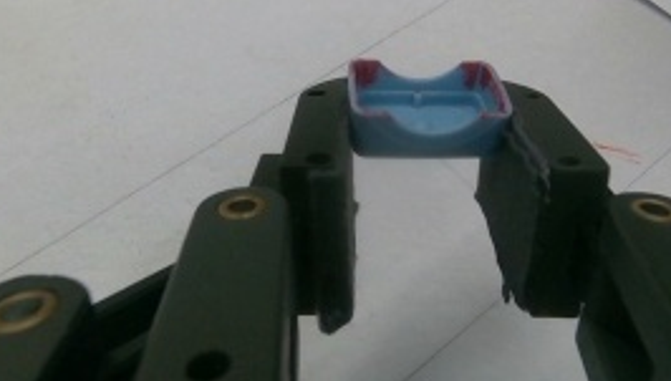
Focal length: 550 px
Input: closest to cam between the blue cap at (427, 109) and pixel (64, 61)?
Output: The blue cap at (427, 109).
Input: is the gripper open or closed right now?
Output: partly open, gripping something
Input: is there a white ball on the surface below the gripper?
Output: no, there's no ball on the surface.
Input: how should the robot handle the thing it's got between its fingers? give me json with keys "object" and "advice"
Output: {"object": "small blue plastic piece with reddish corners", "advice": "keep a steady, gentle squeeze on both ends so it doesn't slip or crack, and lower it before letting go"}
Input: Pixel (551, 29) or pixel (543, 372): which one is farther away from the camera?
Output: Pixel (551, 29).
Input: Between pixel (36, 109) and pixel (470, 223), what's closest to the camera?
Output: Pixel (470, 223).
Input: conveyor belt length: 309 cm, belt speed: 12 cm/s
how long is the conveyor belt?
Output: the conveyor belt is 309 cm long.
